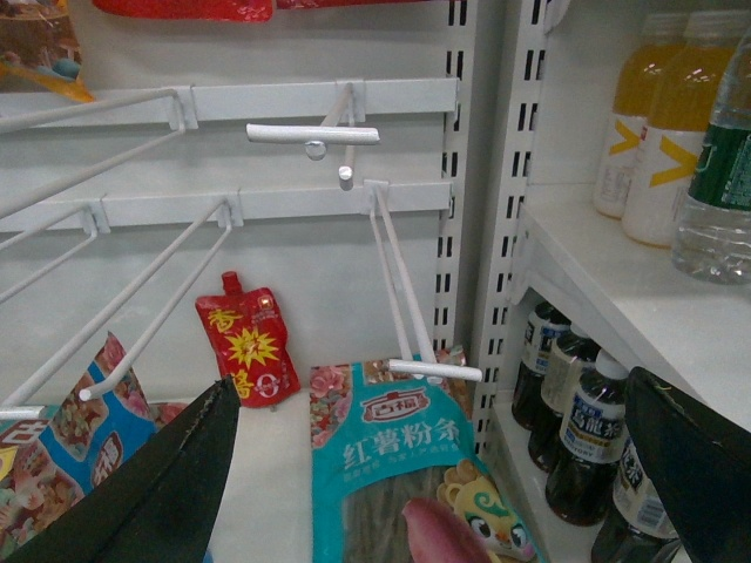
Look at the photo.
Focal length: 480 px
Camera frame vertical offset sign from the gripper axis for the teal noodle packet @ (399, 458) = Down
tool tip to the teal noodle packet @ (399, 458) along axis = 9.7 inches
